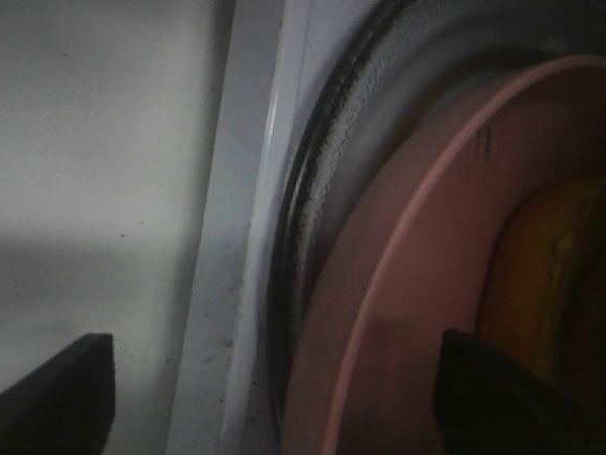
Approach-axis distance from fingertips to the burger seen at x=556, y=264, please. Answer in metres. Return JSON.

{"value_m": 0.052}

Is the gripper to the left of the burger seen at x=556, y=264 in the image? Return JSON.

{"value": true}

